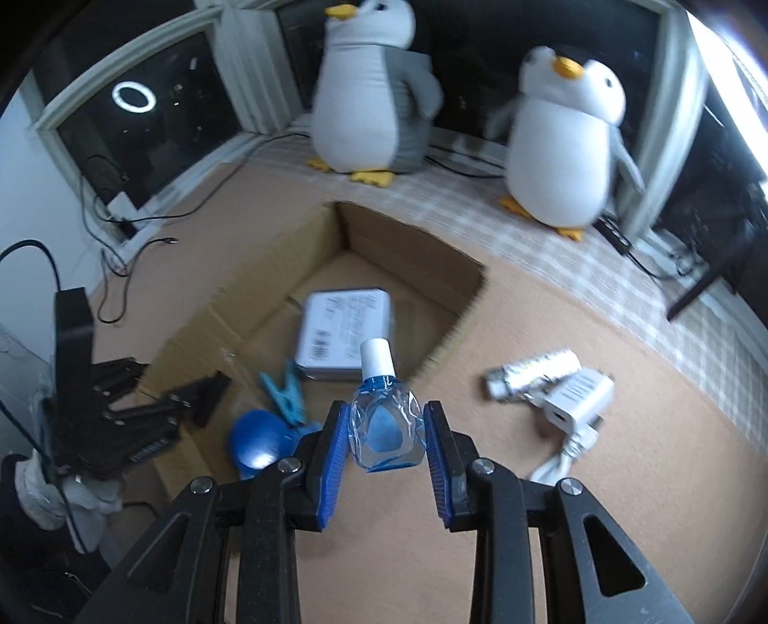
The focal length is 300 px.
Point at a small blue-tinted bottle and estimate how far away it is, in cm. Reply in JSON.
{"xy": [385, 414], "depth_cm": 11.4}
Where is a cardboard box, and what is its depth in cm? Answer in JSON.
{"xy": [244, 332], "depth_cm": 25.8}
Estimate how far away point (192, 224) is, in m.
0.39
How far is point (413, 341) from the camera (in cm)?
23.5
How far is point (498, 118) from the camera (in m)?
0.25
